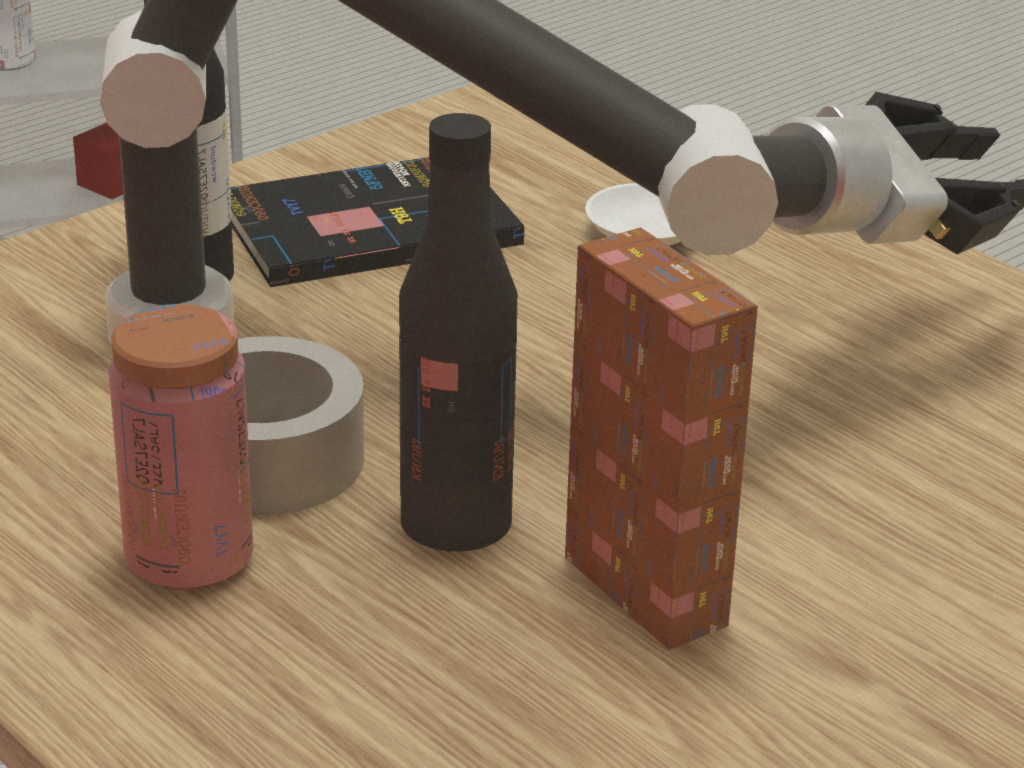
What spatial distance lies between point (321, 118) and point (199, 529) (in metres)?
2.813

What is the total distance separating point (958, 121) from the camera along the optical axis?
12.802ft

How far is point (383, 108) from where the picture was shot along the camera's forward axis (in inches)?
153.42

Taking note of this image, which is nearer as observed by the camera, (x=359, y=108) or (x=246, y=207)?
(x=246, y=207)

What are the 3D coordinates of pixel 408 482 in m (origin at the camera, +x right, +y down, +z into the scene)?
(-0.054, 0.052, 1.151)

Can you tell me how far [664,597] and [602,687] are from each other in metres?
0.054

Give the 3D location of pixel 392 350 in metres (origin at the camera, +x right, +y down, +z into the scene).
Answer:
(-0.072, -0.020, 1.335)

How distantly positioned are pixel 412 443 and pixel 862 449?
276 millimetres

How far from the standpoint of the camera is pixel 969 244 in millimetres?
1268

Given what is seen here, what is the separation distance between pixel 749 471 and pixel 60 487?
38.0 centimetres

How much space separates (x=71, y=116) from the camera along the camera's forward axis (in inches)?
151.17

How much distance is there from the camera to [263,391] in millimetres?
1250

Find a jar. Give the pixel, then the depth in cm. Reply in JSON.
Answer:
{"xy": [181, 446], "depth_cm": 107.2}

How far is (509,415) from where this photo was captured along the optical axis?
3.721 feet

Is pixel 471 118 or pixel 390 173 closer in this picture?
pixel 471 118

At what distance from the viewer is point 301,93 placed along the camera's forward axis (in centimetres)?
394.5

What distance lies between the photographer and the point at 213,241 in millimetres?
1377

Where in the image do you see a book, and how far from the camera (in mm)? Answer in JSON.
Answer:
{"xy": [344, 221], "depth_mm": 1449}

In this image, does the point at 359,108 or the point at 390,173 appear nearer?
the point at 390,173
